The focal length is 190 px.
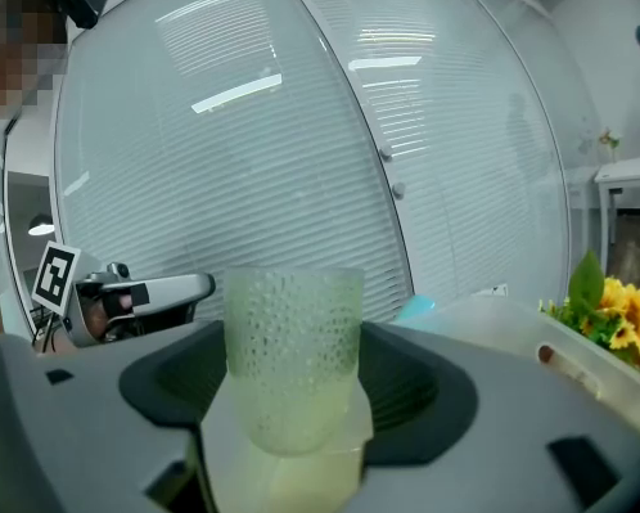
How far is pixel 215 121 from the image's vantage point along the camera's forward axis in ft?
1.199

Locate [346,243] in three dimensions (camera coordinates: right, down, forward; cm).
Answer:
(6.6, -3.1, 48.3)

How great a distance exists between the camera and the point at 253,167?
16.09 inches

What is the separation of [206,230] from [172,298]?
1.072ft

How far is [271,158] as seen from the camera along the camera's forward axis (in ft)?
1.349

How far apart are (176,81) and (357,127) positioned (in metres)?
0.524

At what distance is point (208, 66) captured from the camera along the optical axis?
0.321 m

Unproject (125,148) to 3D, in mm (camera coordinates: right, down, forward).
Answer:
(-540, -290, 327)

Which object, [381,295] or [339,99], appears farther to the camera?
[381,295]

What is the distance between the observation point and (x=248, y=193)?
16.51 inches

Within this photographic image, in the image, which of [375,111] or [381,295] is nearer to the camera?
[375,111]

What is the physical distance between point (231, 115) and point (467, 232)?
2.385 feet

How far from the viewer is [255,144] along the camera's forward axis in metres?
0.397

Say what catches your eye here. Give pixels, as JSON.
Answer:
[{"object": "cup", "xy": [293, 345]}]

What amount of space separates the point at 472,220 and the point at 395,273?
29.6 centimetres

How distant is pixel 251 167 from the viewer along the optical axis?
0.408 meters

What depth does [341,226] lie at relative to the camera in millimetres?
472
